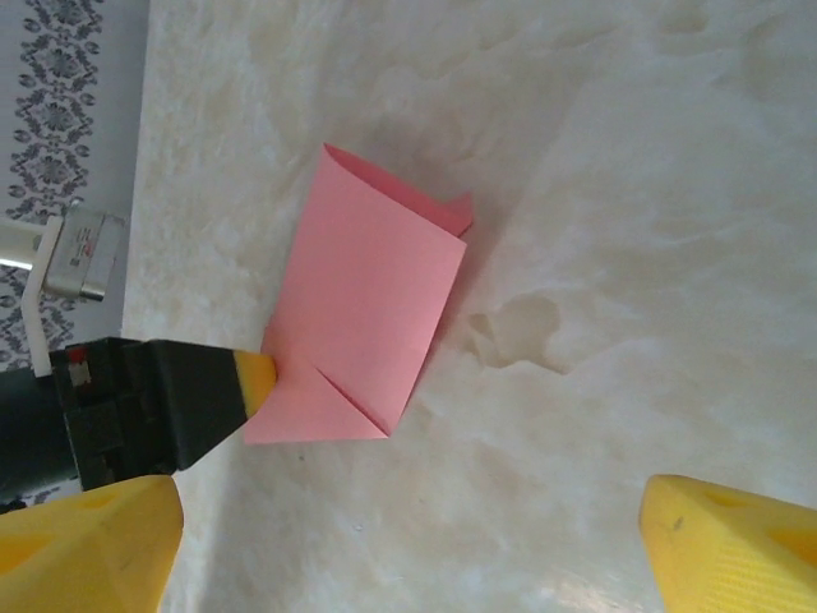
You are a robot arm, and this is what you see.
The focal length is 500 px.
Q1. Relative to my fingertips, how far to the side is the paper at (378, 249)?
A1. left 0.013 metres

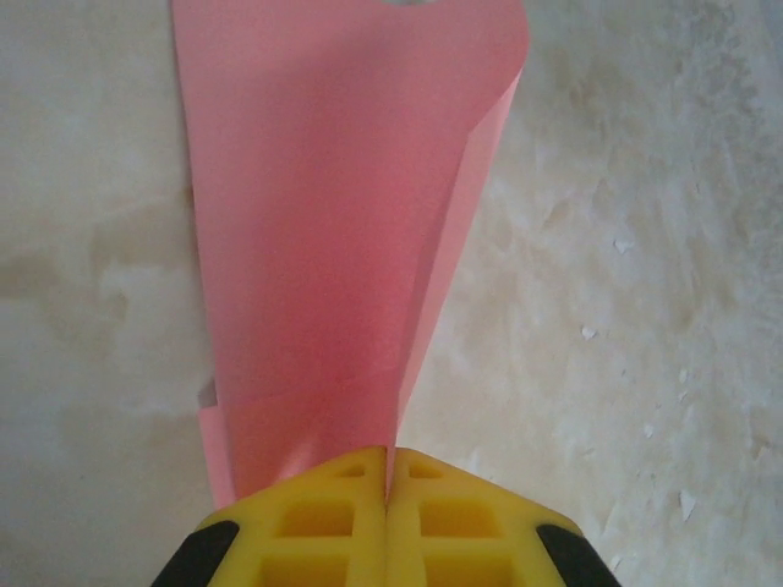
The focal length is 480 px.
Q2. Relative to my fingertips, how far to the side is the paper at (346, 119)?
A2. left 0.011 metres

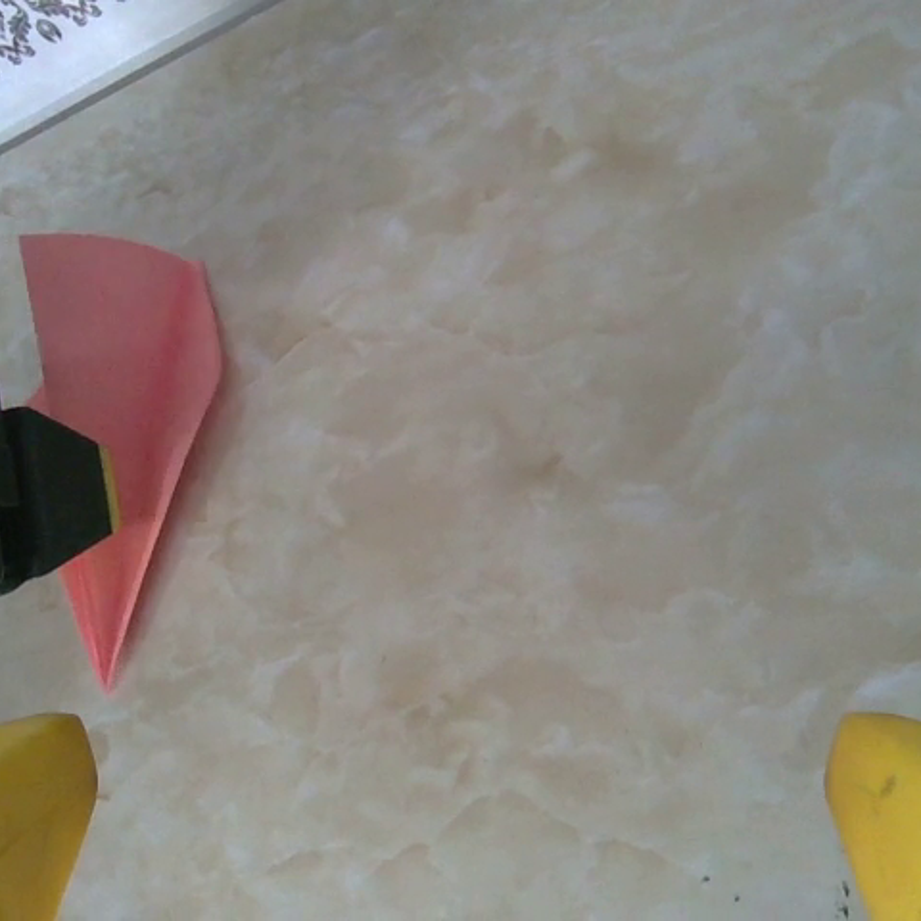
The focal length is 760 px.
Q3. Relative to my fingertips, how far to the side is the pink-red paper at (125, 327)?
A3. left 0.150 metres

